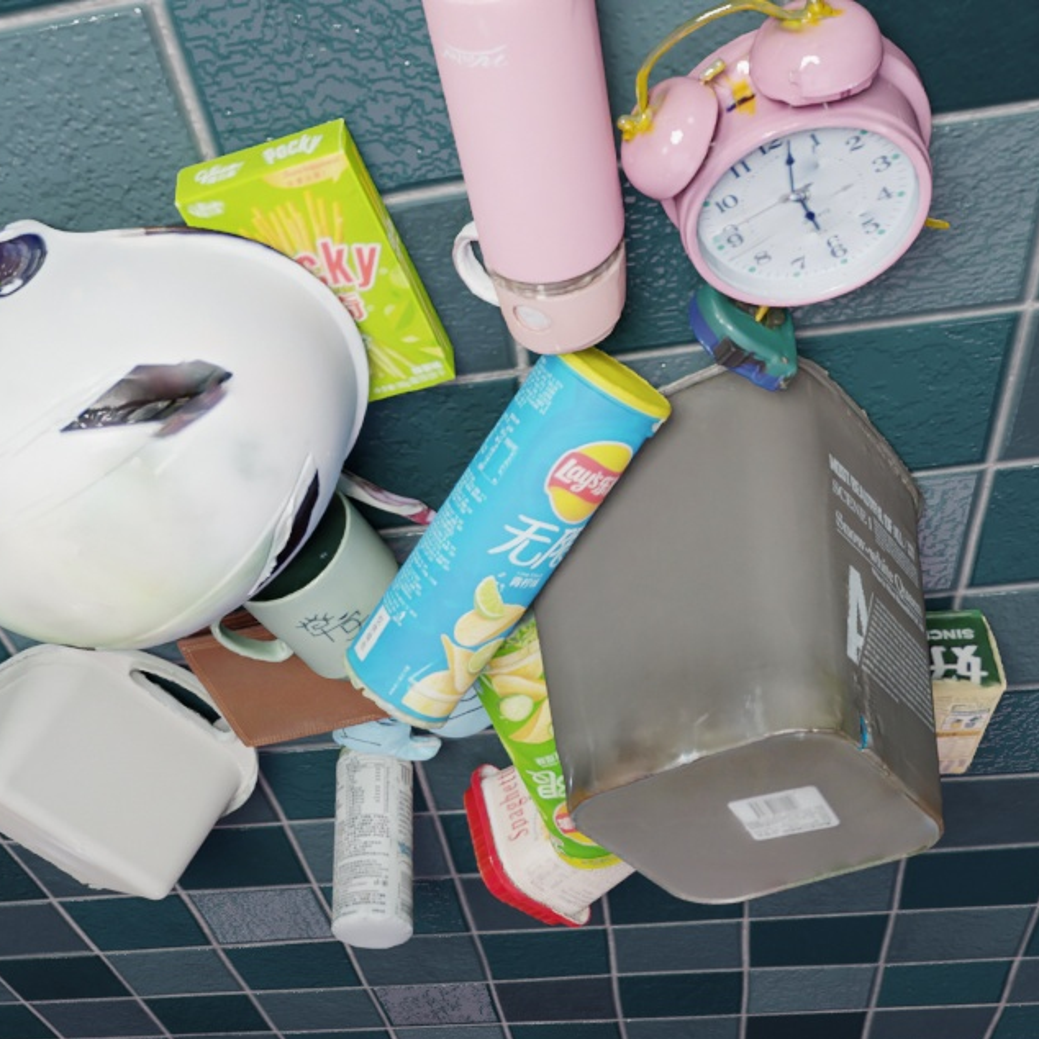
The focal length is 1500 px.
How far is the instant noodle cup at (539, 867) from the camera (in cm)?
111.0
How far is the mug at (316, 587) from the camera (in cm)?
87.2
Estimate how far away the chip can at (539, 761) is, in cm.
95.2
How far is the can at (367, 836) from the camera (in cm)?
110.0
